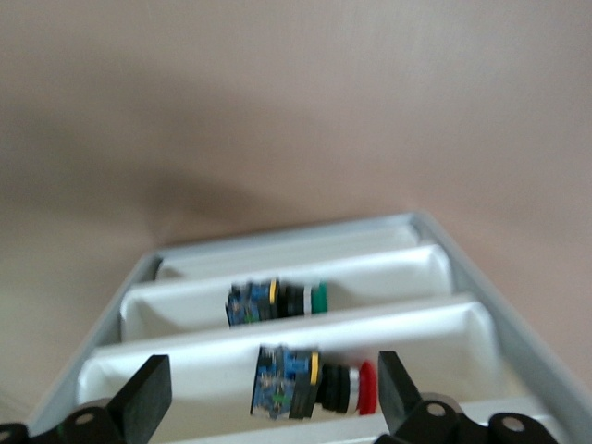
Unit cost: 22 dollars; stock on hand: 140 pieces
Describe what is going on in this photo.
A gripper with two black fingers is positioned over a grey-edged tray split into white compartments. Two push-button style parts with blue bodies lie in separate compartments, one with a red cap and one with a green cap. The tray rests on a plain brownish surface.
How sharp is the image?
Somewhat soft and blurry
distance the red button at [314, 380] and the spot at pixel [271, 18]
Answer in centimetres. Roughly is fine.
27 cm
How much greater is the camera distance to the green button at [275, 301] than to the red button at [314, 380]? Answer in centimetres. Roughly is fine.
5 cm
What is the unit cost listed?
The unit cost listed is 22 dollars.
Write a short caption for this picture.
A robot gripper reaches toward push-button parts sorted in a white compartment tray.
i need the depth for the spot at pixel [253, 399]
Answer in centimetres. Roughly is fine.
22 cm
